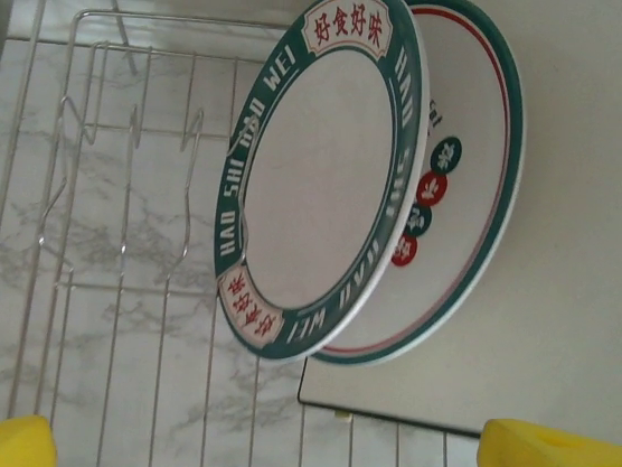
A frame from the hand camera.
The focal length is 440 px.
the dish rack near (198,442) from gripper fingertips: 21 centimetres
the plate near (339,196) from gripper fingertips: 13 centimetres
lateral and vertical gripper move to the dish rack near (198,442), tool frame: 4 centimetres to the left, 15 centimetres down
